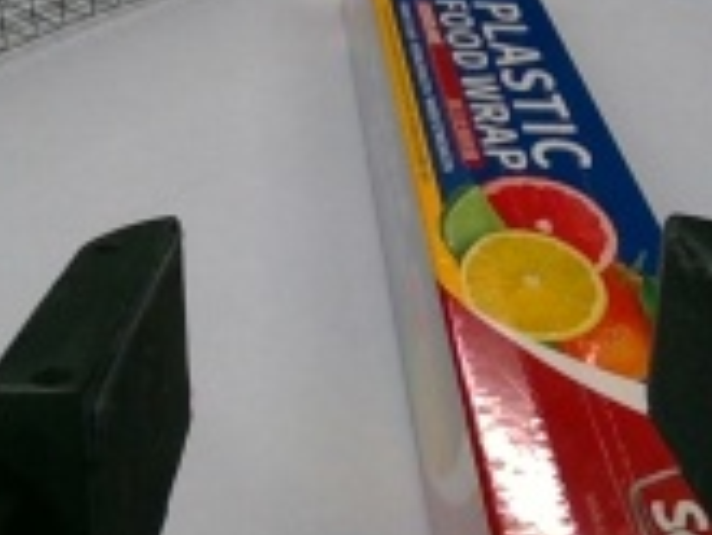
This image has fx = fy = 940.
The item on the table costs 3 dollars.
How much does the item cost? It costs 3 dollars.
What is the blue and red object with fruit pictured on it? It is a box of plastic food wrap.
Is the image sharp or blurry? Somewhat blurry
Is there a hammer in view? No, there isn't.
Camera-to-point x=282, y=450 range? 228 millimeters
